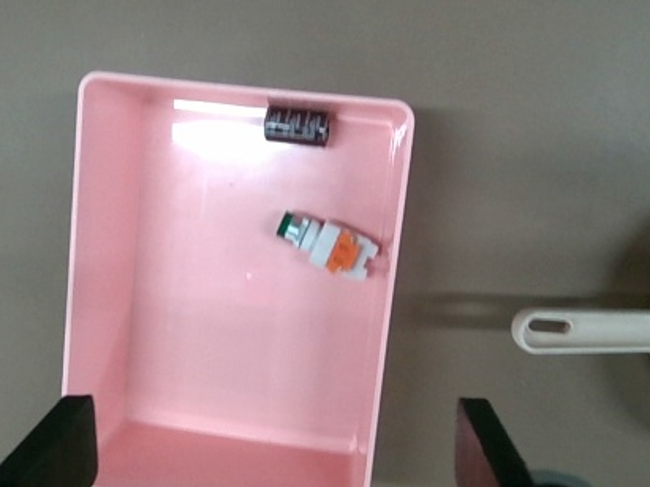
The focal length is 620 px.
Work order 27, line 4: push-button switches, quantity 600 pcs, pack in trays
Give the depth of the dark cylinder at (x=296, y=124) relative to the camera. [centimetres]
The depth is 49.9 cm.
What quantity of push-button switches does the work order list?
600 pcs
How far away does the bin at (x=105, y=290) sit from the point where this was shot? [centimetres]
Roughly 51.2 cm from the viewpoint.
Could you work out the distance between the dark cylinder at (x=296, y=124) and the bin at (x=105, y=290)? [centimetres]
It comes to 21.1 cm.
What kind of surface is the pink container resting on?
It is resting on a plain, smooth grey surface.
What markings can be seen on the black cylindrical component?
Pale printed markings
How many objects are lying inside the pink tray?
Two
